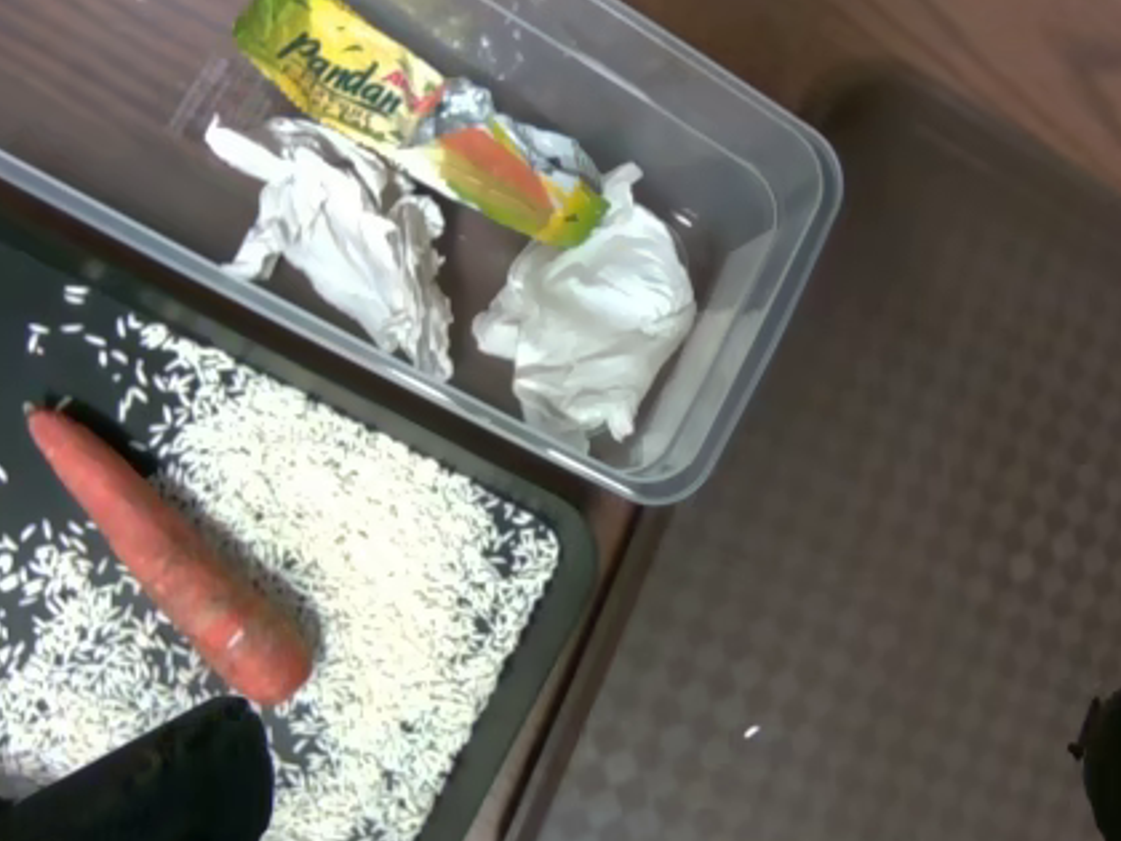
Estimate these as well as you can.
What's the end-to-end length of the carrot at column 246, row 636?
0.128 meters
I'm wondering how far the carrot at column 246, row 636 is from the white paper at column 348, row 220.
0.146 meters
